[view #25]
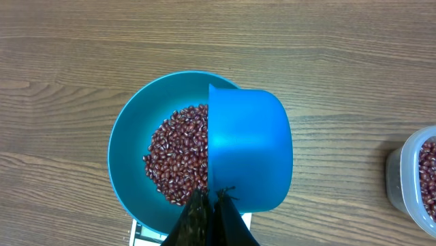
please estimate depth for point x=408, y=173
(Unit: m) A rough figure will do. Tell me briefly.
Approximately 0.22 m.

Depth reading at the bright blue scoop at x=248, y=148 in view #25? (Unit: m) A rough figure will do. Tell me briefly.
Somewhere near 0.09 m.

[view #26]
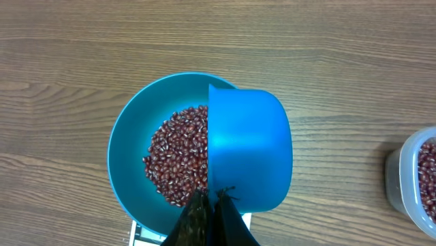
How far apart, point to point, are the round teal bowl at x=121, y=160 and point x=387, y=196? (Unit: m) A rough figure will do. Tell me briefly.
Around 0.33 m.

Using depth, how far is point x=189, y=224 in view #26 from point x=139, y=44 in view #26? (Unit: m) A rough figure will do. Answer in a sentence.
It comes to 0.37 m.

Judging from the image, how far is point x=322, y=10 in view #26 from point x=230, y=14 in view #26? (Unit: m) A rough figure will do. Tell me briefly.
About 0.15 m apart.

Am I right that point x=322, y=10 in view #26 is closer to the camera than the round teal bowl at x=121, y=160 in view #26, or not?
Nope

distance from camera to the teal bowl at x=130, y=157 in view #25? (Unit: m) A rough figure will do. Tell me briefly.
Approximately 0.26 m.

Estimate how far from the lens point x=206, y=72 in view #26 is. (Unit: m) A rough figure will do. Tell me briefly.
Roughly 0.35 m.

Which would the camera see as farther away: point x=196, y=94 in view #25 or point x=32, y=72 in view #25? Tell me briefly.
Farther: point x=32, y=72 in view #25

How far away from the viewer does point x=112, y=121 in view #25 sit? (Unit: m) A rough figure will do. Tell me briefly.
Looks like 0.35 m.

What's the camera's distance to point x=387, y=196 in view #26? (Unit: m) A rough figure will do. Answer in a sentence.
I'd say 0.28 m.

